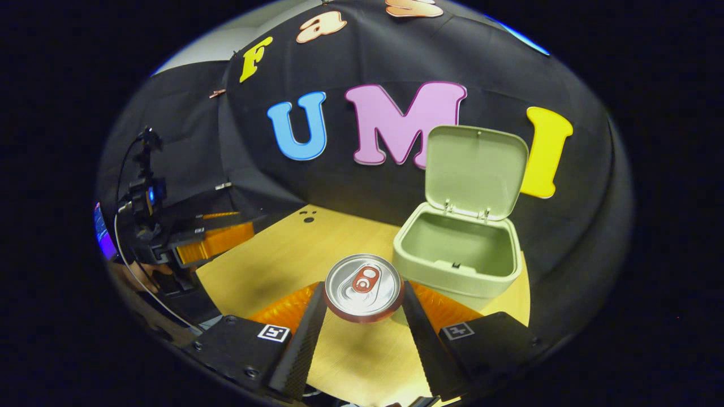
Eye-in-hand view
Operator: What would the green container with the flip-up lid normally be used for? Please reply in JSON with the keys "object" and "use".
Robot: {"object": "small green lidded bin", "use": "holding rubbish or other small items"}
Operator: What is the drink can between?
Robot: The can is between the two fingers of the gripper.
Operator: I'm trying to tell which is farther from the camera, the point at (x=430, y=156) or the point at (x=495, y=149).
Robot: My answer is the point at (x=430, y=156).
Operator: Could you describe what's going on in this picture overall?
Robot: A two-fingered gripper is holding a drink can above a yellowish wooden table, with an open green bin close by. Behind the table hangs dark fabric decorated with large colourful letters. At the left there is some black equipment with orange parts.
Operator: checking depth order, the point at (x=400, y=134) or the can at (x=363, y=287) nearer the camera?
Robot: The can at (x=363, y=287) is the nearer one.
